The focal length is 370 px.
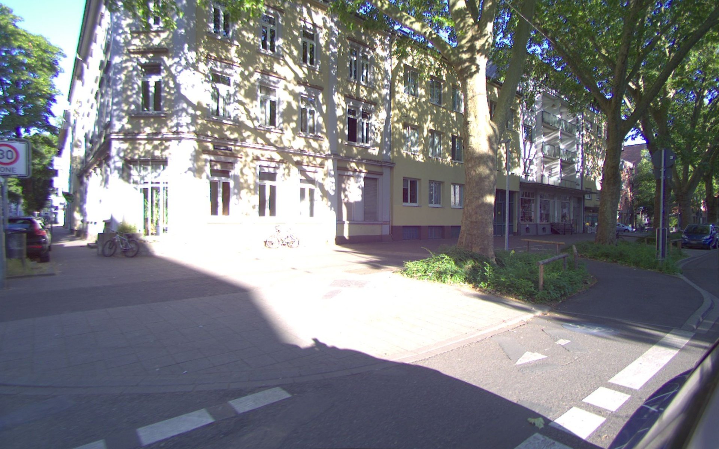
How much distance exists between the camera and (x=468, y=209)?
416 inches

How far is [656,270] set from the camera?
10732 mm

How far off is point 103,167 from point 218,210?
6751mm

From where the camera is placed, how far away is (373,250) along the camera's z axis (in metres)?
16.7

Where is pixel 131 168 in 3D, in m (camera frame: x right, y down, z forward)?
(-9.47, -2.13, 15.76)

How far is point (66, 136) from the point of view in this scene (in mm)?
46728

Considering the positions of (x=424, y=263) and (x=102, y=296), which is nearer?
(x=102, y=296)

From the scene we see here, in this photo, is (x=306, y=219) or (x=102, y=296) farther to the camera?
(x=306, y=219)

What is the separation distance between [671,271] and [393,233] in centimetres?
1417

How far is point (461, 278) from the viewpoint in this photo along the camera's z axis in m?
9.03

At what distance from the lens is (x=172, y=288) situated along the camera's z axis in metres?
7.84

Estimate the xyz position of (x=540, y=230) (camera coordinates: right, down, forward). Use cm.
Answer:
(1797, 93, 3605)

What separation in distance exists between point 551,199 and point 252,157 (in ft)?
110

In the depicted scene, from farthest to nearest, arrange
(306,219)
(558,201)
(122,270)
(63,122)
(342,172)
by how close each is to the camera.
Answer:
(63,122) → (558,201) → (342,172) → (306,219) → (122,270)

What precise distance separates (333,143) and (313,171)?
1890 millimetres

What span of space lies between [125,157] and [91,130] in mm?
11293

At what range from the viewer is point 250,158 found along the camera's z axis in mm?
17263

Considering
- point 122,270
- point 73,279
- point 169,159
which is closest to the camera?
point 73,279

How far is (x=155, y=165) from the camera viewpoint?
1577 centimetres

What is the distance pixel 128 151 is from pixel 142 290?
410 inches

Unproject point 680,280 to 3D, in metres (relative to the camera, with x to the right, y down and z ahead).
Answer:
(7.90, 1.41, 9.00)

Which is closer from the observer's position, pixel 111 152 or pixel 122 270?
pixel 122 270

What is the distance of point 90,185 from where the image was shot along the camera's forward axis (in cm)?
2347
